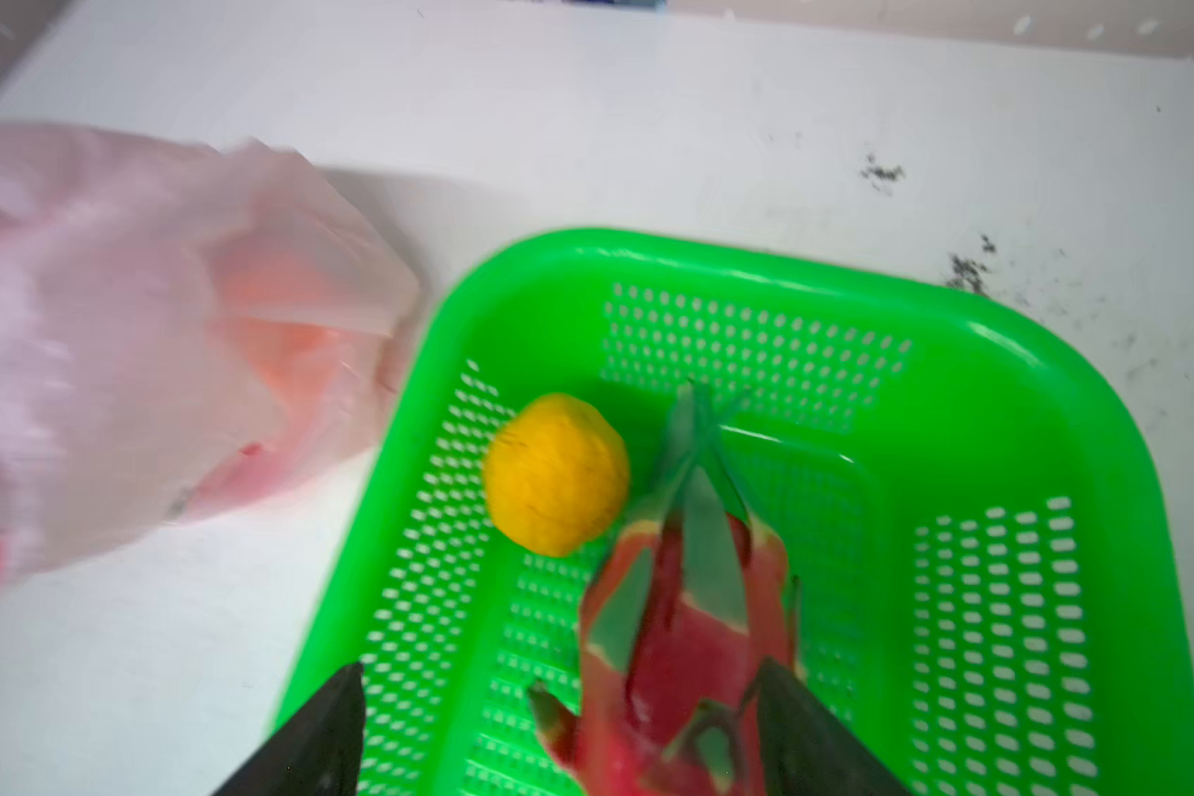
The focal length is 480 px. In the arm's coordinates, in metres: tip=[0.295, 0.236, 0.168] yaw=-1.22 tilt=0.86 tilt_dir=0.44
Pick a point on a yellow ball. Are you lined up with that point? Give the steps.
Yellow ball: pixel (555, 474)
Spot straight below the gripper: (582, 658)
Gap right in the image ~ -0.010 m
Gap up in the image ~ 0.066 m
Image right, in the arm's axes = (cos(yaw), sin(yaw)) = (cos(-1.22), sin(-1.22)) = (0.344, -0.939)
Image up, in the arm's axes = (-sin(yaw), cos(yaw)) = (0.939, 0.344)
Move = gap right * image right + gap up * image up = -0.010 * (0.344, -0.939) + 0.066 * (0.939, 0.344) = (0.059, 0.032) m
Goal = tip + move = (0.295, 0.236) + (0.059, 0.032) = (0.354, 0.268) m
Length of the move = sqrt(0.059**2 + 0.032**2) = 0.067 m
Lined up (within 0.02 m)? 0.067 >= 0.02, so no
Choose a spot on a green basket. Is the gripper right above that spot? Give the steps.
Green basket: pixel (985, 439)
Spot straight below the gripper: (582, 658)
Gap right in the image ~ 0.168 m
Gap up in the image ~ 0.075 m
Image right, in the arm's axes = (cos(yaw), sin(yaw)) = (cos(-1.22), sin(-1.22)) = (0.344, -0.939)
Image up, in the arm's axes = (-sin(yaw), cos(yaw)) = (0.939, 0.344)
Move = gap right * image right + gap up * image up = 0.168 * (0.344, -0.939) + 0.075 * (0.939, 0.344) = (0.128, -0.132) m
Goal = tip + move = (0.295, 0.236) + (0.128, -0.132) = (0.423, 0.104) m
Length of the move = sqrt(0.128**2 + (-0.132)**2) = 0.184 m
Lined up (within 0.02 m)? 0.184 >= 0.02, so no
